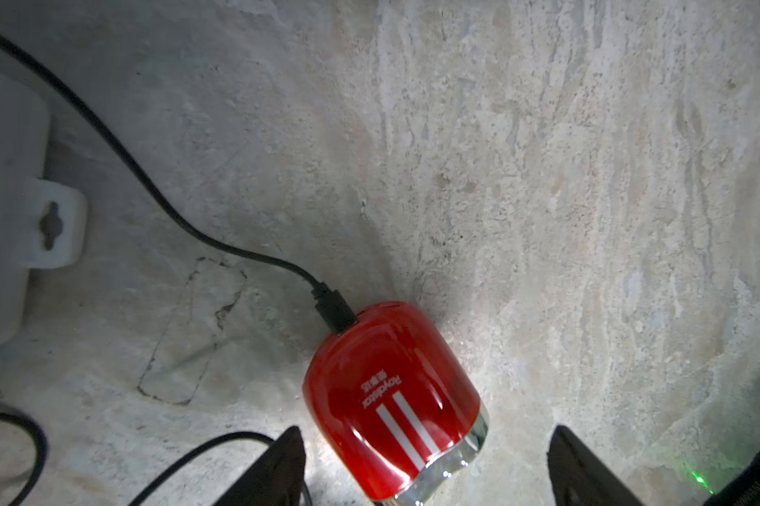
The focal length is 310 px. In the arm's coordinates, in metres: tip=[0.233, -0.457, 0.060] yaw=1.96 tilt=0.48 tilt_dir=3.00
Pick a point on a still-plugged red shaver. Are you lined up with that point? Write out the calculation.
Still-plugged red shaver: pixel (391, 406)
Spot straight below the gripper: (417, 411)
Error right in the image ≈ -0.009 m
Error up in the image ≈ 0.002 m
Image right, in the arm's axes = (cos(yaw), sin(yaw)) = (cos(1.96), sin(1.96)) = (-0.379, 0.925)
Image up, in the arm's axes = (-sin(yaw), cos(yaw)) = (-0.925, -0.379)
Move = error right × image right + error up × image up = -0.009 × (-0.379, 0.925) + 0.002 × (-0.925, -0.379) = (0.002, -0.009) m
Goal = tip + move = (0.233, -0.457) + (0.002, -0.009) = (0.235, -0.466) m
Length of the move = √(0.002² + (-0.009)²) = 0.009 m
Lined up (within 0.02 m)? 0.009 < 0.02, so yes
